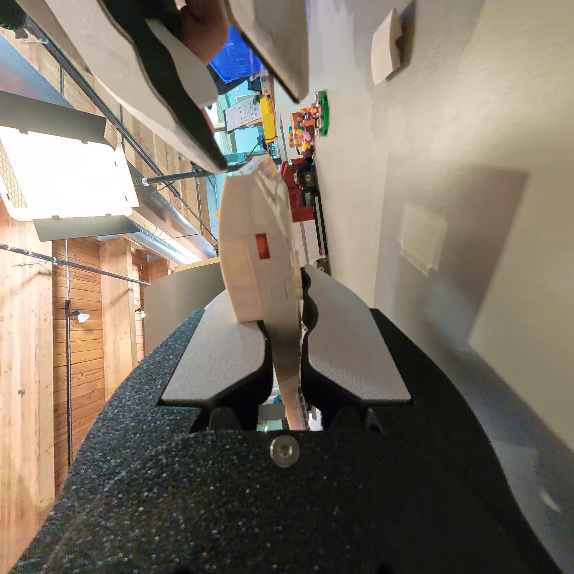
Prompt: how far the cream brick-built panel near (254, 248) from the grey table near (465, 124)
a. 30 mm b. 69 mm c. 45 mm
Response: b

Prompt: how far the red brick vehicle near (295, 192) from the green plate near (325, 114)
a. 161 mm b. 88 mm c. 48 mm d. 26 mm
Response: b

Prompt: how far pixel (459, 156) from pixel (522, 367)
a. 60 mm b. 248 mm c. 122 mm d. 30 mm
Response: a

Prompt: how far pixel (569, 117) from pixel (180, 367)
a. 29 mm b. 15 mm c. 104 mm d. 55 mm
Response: c

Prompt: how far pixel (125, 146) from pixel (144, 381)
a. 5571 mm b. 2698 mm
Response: a

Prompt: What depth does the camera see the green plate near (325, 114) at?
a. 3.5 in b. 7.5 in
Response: b

